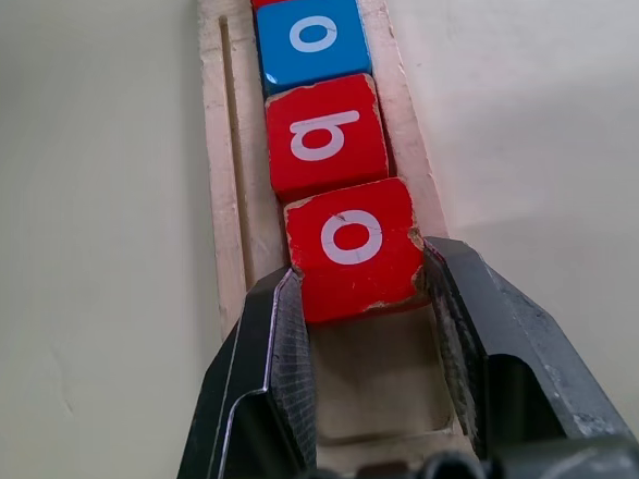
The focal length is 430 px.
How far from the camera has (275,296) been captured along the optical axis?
0.08 m

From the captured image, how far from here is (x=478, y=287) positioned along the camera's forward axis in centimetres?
7.2

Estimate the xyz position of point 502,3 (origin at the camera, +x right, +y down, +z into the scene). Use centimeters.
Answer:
(6.2, -8.0, 14.5)

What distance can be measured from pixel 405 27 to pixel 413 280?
0.302ft

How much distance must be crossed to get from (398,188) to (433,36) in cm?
7.0

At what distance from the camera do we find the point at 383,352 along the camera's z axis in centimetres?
10.6

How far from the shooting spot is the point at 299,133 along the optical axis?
0.12 metres

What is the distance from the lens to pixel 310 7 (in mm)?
129

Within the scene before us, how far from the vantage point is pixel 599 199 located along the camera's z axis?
0.392ft

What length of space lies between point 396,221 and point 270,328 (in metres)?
0.04

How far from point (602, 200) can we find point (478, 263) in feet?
0.22

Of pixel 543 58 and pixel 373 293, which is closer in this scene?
pixel 373 293

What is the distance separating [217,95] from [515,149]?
0.293ft

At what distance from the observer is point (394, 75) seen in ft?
0.42

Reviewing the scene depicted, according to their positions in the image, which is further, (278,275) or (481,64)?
(481,64)

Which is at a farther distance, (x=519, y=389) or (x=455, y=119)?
(x=455, y=119)

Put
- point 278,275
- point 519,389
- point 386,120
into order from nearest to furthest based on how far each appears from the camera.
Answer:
point 519,389 → point 278,275 → point 386,120

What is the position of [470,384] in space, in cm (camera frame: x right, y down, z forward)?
(2.4, 2.3, 6.7)

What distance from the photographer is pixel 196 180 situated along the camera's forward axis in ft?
0.40

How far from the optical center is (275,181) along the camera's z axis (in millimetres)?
112

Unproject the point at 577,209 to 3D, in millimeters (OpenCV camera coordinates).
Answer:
(71, -8, 119)

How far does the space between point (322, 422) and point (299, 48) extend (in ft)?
0.33

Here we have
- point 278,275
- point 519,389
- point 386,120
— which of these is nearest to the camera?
point 519,389
